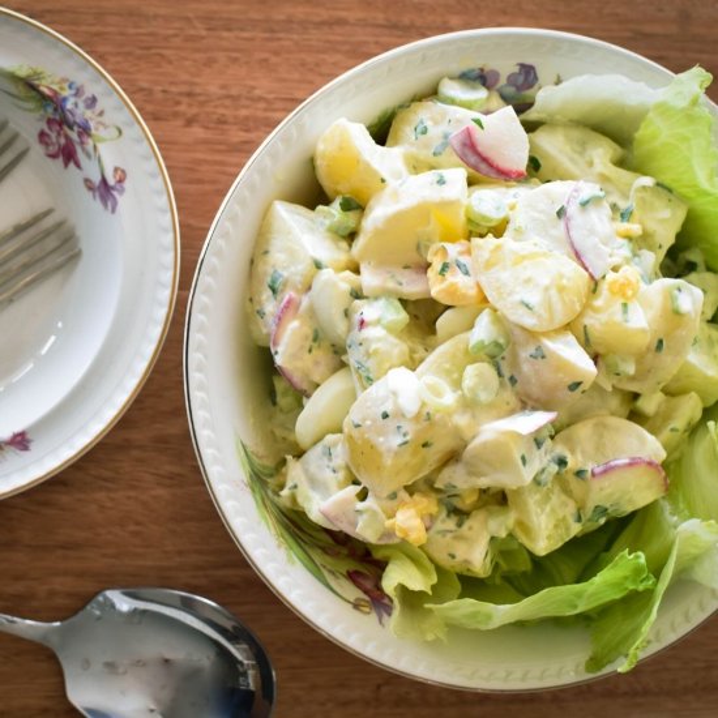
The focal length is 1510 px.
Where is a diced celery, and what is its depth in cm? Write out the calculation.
Position in the image: (462, 93)
Opposite edges: (439, 88), (487, 98)
Apparent size = sqrt((487 - 439)**2 + (98 - 88)**2) = 49 px
Real size ~ 1.6 cm
Distance = focal length * real size / apparent size = 1510 * 1.6 / 49 = 49.3 cm
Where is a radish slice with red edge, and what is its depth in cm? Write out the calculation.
Position in the image: (278, 337)
Opposite edges: (285, 294), (293, 388)
Apparent size = sqrt((293 - 285)**2 + (388 - 294)**2) = 94 px
Real size ~ 3.0 cm
Distance = focal length * real size / apparent size = 1510 * 3.0 / 94 = 48.2 cm
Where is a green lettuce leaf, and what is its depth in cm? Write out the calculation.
Position in the image: (551, 598)
Opposite edges: (441, 619), (650, 577)
Apparent size = sqrt((650 - 441)**2 + (619 - 577)**2) = 213 px
Real size ~ 6.7 cm
Distance = focal length * real size / apparent size = 1510 * 6.7 / 213 = 47.5 cm
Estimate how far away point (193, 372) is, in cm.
48.4
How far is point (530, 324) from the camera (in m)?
0.46
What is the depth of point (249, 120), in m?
0.54
